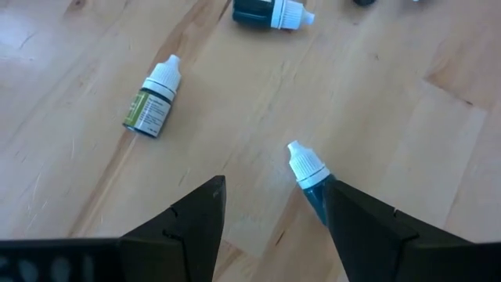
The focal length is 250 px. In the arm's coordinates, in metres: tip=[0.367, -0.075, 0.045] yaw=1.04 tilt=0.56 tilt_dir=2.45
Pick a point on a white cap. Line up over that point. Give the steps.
White cap: pixel (308, 169)
Where the gripper would land: (264, 189)
Offset right in the image ≈ 0.021 m
Offset up in the image ≈ 0.010 m
Image right, in the arm's axes = (cos(yaw), sin(yaw)) = (cos(1.04), sin(1.04)) = (0.506, 0.862)
Image up, in the arm's axes = (-sin(yaw), cos(yaw)) = (-0.862, 0.506)
Move = offset right × image right + offset up × image up = 0.021 × (0.506, 0.862) + 0.010 × (-0.862, 0.506) = (0.002, 0.023) m
Goal = tip + move = (0.367, -0.075) + (0.002, 0.023) = (0.369, -0.052) m
Distance to move = √(0.002² + 0.023²) = 0.023 m
Lined up before the move (within 0.02 m)? 0.023 ≥ 0.02, so no
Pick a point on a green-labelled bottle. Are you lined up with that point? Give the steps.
Green-labelled bottle: pixel (151, 105)
Where the gripper would land: (264, 189)
Offset right in the image ≈ -0.061 m
Offset up in the image ≈ 0.043 m
Image right, in the arm's axes = (cos(yaw), sin(yaw)) = (cos(1.04), sin(1.04)) = (0.506, 0.862)
Image up, in the arm's axes = (-sin(yaw), cos(yaw)) = (-0.862, 0.506)
Move = offset right × image right + offset up × image up = -0.061 × (0.506, 0.862) + 0.043 × (-0.862, 0.506) = (-0.068, -0.031) m
Goal = tip + move = (0.367, -0.075) + (-0.068, -0.031) = (0.299, -0.106) m
Distance to move = √((-0.068)² + (-0.031)²) = 0.075 m
Lined up (within 0.02 m)? 0.075 ≥ 0.02, so no
